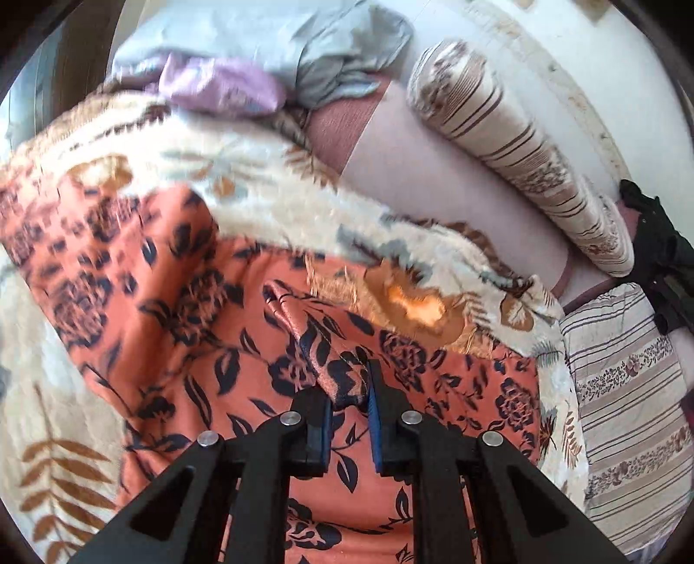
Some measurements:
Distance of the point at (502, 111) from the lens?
approximately 0.274 m
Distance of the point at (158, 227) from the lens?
approximately 0.156 m
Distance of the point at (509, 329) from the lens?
approximately 0.429 m
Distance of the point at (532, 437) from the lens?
approximately 0.230 m
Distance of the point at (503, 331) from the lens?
approximately 0.413 m
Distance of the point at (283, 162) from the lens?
approximately 0.365 m
